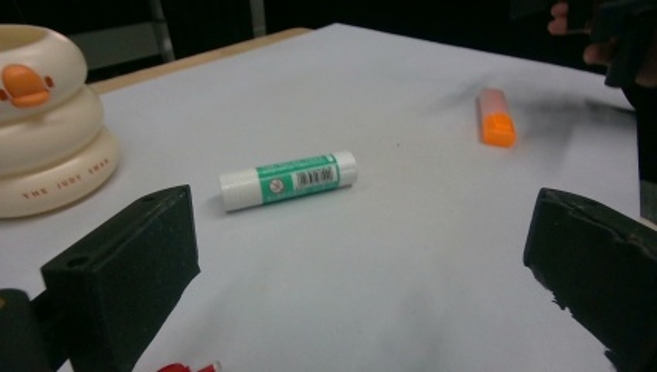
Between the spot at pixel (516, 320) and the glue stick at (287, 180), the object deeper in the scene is the glue stick at (287, 180).
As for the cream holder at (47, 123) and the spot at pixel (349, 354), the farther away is the cream holder at (47, 123).
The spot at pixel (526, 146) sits 31.5 centimeters from the camera.
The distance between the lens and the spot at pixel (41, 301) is 5.6 centimeters.
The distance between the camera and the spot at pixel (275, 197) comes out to 22.9 centimeters.
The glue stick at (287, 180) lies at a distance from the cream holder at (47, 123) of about 14.6 centimeters.
